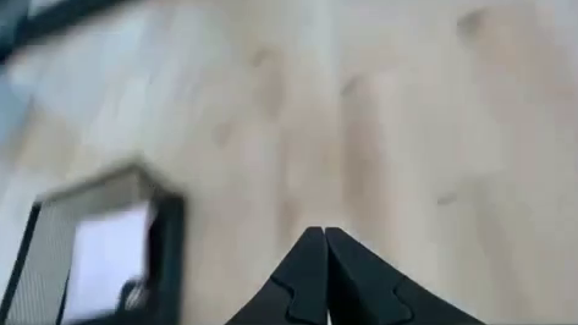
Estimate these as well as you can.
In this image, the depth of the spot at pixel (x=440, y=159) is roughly 240 millimeters.
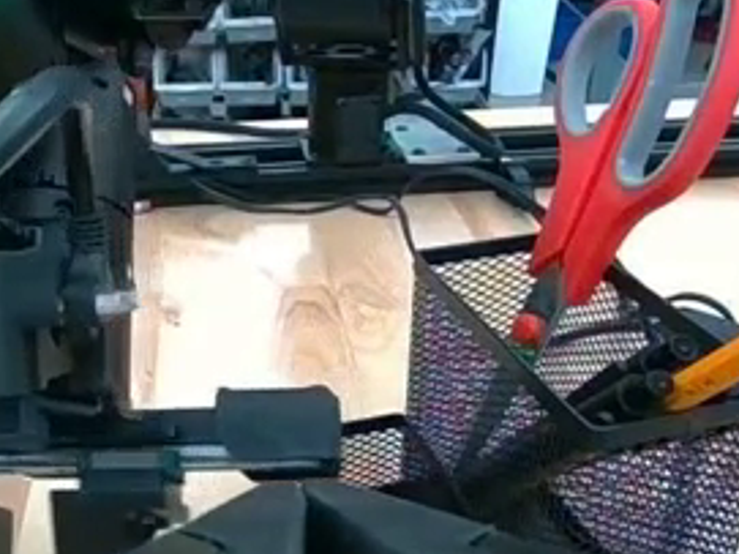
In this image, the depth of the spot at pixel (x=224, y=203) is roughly 587 millimeters.
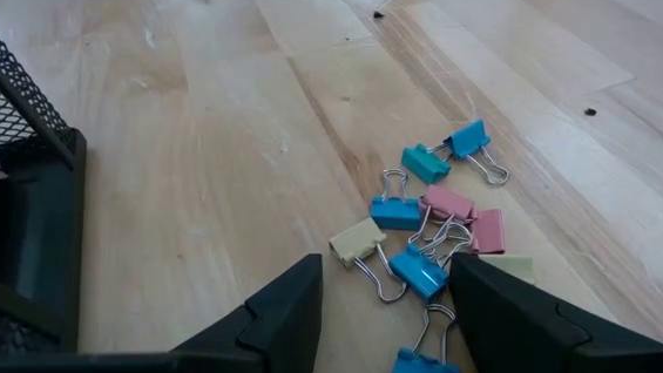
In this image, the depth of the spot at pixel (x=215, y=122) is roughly 150 millimeters.
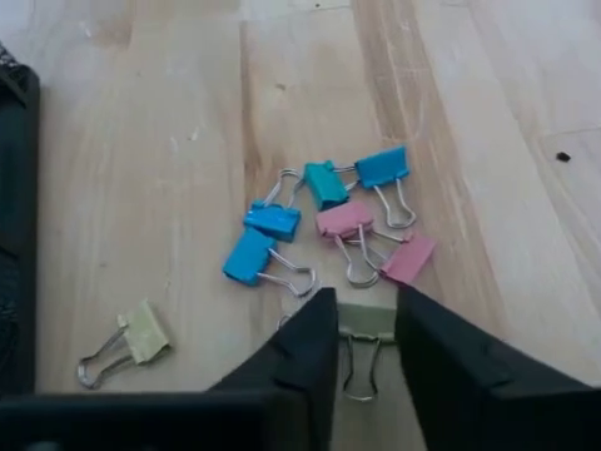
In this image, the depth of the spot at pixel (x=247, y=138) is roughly 113 millimeters.
